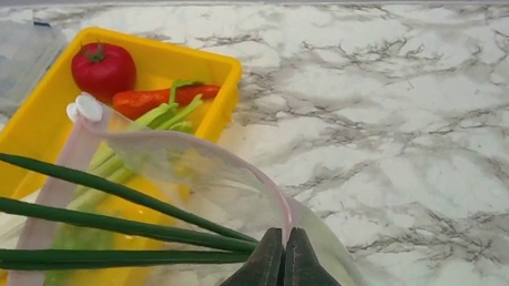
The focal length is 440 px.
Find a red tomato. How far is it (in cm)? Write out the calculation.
Location: (101, 68)
Endpoints: (77, 85), (129, 53)
Apparent span = √((129 − 77)² + (85 − 53)²) = 61 px
Physical span ≈ 7.9 cm
Distance from the camera = focal length × physical span ÷ apparent span = 440 × 7.9 ÷ 61 = 57.0 cm
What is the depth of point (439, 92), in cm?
57.8
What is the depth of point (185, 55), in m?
0.564
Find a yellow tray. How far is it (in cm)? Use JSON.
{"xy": [38, 130], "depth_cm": 55.6}
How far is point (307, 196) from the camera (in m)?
0.521
